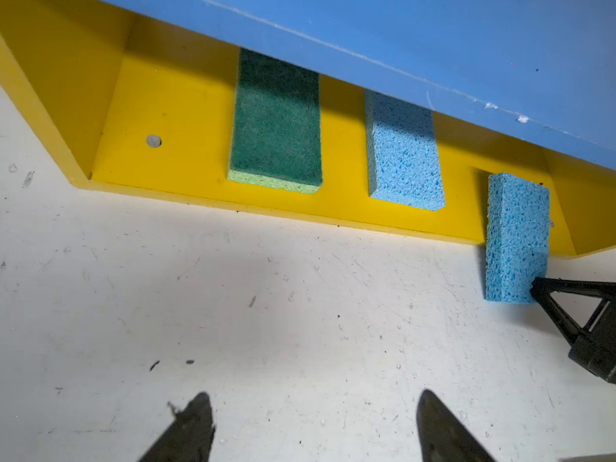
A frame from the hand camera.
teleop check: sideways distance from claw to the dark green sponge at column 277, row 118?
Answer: 1.0 inches left
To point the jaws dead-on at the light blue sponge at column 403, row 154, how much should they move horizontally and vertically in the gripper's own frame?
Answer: 3.5 inches right and 1.1 inches up
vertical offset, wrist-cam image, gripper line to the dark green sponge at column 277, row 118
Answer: 2.5 inches up
